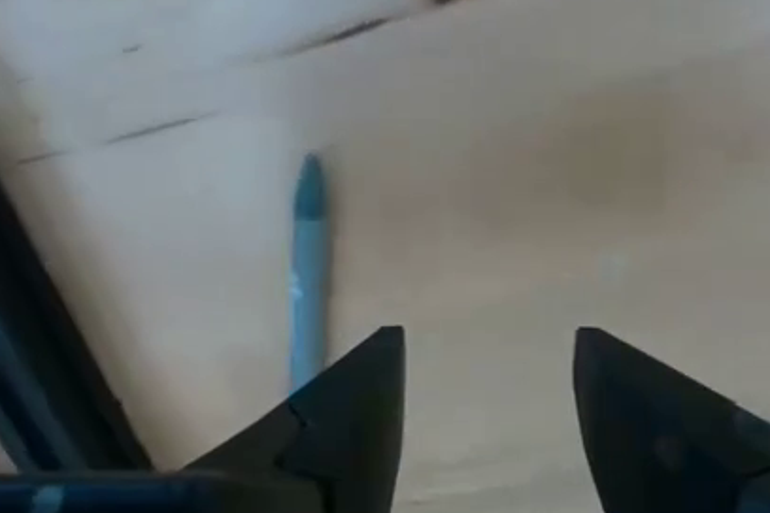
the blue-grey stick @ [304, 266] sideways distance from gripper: Left 4.5 centimetres.
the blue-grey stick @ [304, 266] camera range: 15.3 centimetres.
